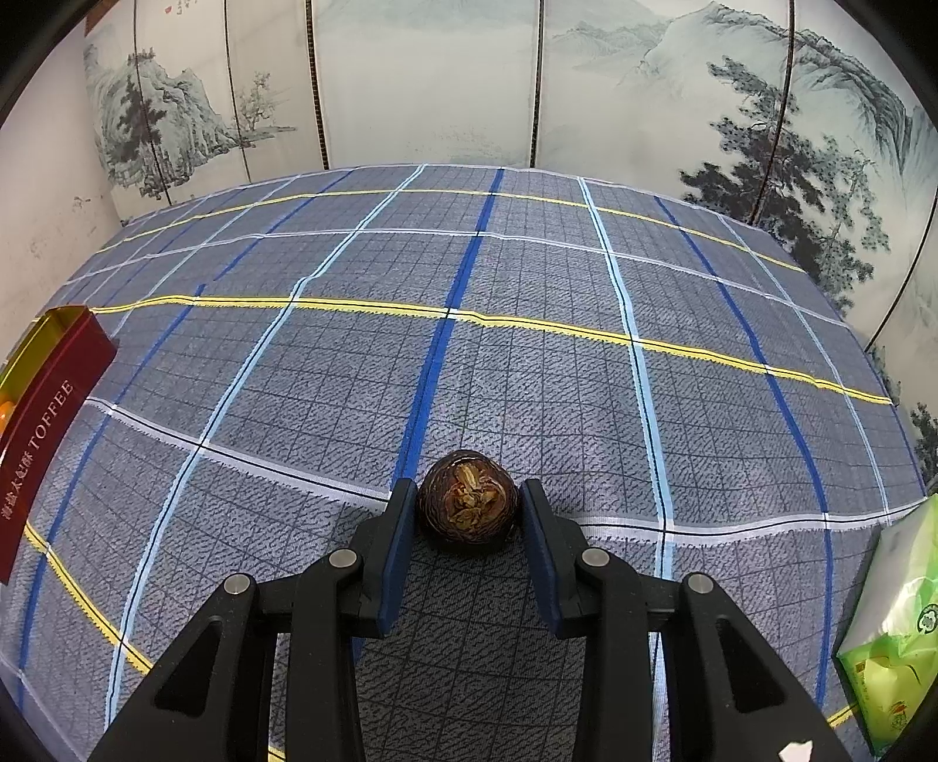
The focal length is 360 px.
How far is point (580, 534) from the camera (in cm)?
8.6
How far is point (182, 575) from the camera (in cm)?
9.9
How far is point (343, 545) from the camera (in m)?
0.115
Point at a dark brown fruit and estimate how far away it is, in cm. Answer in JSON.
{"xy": [468, 502], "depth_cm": 10.6}
